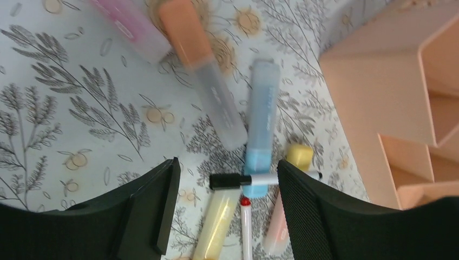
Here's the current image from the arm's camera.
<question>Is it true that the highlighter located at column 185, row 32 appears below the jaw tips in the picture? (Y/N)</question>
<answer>N</answer>
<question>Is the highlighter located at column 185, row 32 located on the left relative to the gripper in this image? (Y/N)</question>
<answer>Y</answer>
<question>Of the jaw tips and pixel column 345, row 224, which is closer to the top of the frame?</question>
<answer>the jaw tips</answer>
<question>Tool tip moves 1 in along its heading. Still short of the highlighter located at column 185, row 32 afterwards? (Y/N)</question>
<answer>Y</answer>
